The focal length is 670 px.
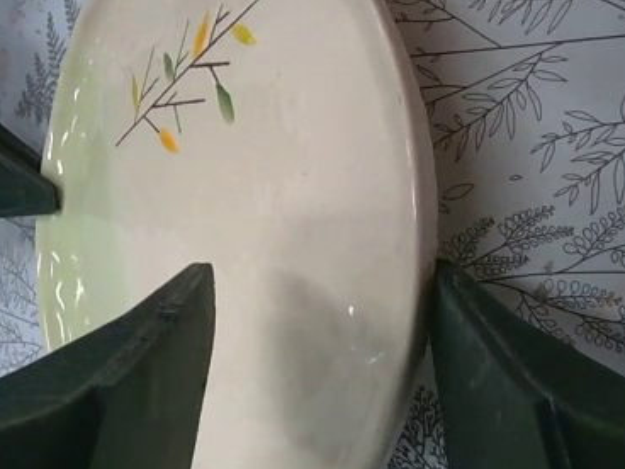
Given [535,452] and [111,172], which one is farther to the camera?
[111,172]

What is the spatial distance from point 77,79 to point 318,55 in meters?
0.131

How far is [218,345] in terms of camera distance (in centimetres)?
21.9

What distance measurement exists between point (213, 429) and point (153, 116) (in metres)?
0.110

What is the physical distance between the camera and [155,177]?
0.242 metres

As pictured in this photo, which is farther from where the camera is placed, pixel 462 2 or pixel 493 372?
pixel 462 2

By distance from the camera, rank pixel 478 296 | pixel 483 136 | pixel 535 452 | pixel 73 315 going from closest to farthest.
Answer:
pixel 535 452, pixel 478 296, pixel 483 136, pixel 73 315

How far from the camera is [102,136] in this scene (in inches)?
10.29

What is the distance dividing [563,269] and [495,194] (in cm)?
2.5

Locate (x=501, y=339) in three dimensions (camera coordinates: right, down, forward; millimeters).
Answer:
(28, 15, 100)

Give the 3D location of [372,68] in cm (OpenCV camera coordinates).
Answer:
(1.5, -4.0, 16.1)

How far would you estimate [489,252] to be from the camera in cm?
16.8

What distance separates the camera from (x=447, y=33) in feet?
0.577

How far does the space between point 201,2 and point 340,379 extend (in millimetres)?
127

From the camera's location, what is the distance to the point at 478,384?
10.4 cm

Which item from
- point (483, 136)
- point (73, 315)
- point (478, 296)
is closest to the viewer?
point (478, 296)

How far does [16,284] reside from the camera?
1.071 ft

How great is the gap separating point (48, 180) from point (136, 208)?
0.050 metres

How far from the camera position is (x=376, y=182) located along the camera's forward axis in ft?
0.549

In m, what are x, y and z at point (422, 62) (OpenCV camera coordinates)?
(0.030, -0.048, 0.181)

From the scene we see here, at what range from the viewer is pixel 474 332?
0.106 m

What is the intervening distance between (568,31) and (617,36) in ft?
0.038

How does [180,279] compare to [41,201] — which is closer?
[180,279]
